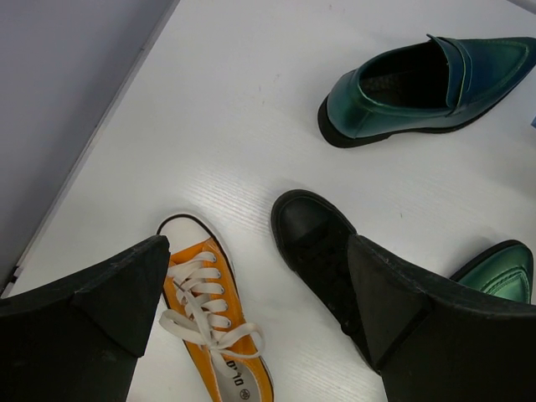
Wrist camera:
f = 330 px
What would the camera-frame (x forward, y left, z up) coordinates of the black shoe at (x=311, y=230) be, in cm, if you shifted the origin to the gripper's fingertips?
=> (21.1, -5.1, -1.1)
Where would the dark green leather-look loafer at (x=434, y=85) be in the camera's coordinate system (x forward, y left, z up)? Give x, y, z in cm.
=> (37.6, -18.9, 13.8)
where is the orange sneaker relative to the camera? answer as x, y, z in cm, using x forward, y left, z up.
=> (31.3, 6.4, -10.6)
